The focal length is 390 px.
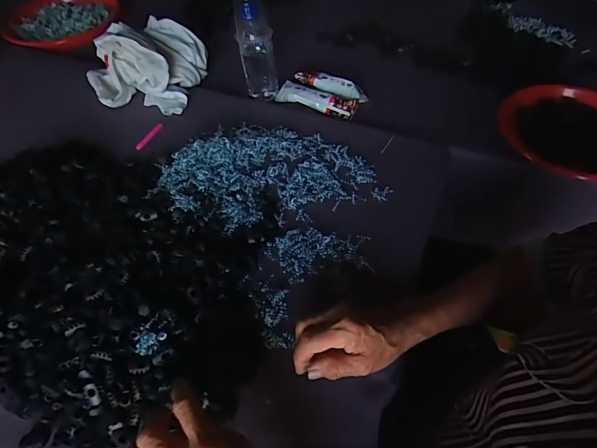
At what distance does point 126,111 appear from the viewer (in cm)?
71.7

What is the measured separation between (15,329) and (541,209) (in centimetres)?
74.5

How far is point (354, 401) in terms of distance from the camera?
41.1 centimetres

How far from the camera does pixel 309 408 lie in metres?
0.408

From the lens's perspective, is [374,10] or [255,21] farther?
[374,10]

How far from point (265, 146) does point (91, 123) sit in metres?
0.311

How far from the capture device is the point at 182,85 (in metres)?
0.736

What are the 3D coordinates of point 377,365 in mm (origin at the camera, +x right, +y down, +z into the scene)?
(79, 139, 390)

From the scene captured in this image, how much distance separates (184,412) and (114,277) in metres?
0.205

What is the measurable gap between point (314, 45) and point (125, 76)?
387 millimetres

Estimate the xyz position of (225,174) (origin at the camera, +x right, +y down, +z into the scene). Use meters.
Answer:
(-0.108, -0.077, 0.593)

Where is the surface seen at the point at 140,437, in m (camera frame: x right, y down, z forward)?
(-0.119, 0.161, 0.319)

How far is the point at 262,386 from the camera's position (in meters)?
0.421

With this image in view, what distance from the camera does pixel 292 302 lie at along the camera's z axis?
0.466 meters

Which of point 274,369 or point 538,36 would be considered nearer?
point 274,369

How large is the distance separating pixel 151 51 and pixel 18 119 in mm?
270

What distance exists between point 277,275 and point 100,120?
1.458ft

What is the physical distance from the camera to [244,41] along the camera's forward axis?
2.130 feet

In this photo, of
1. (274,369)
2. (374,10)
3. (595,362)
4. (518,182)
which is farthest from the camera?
(374,10)

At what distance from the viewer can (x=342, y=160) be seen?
602 mm

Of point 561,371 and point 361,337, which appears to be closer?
point 561,371

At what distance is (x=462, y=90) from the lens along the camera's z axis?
744 mm

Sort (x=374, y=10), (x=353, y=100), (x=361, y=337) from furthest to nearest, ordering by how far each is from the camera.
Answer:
(x=374, y=10) → (x=353, y=100) → (x=361, y=337)
